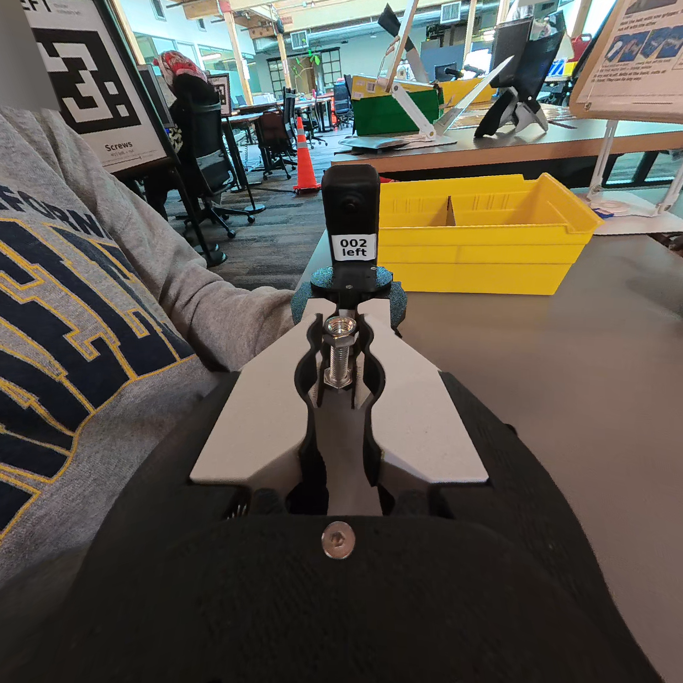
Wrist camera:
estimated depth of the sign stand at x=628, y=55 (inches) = 19.0
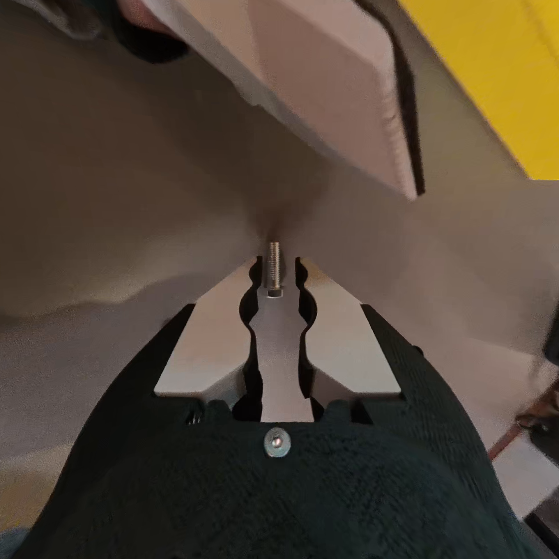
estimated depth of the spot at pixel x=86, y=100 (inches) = 4.9
